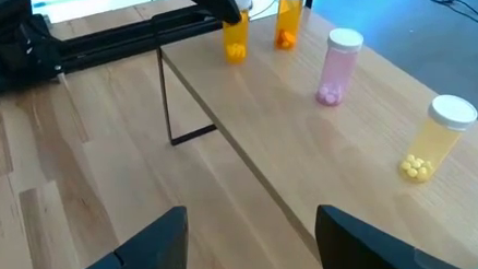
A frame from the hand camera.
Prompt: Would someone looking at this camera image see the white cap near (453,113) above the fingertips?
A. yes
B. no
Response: A

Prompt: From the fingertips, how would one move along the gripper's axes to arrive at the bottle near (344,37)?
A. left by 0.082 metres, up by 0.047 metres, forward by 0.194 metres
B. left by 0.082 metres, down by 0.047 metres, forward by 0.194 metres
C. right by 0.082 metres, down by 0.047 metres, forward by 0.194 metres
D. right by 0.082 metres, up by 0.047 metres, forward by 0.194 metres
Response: D

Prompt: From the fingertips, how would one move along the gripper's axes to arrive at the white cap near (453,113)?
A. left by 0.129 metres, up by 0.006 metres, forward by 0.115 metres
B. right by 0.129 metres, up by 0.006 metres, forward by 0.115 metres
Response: B

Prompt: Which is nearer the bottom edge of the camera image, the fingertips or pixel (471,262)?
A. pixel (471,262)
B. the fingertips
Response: A

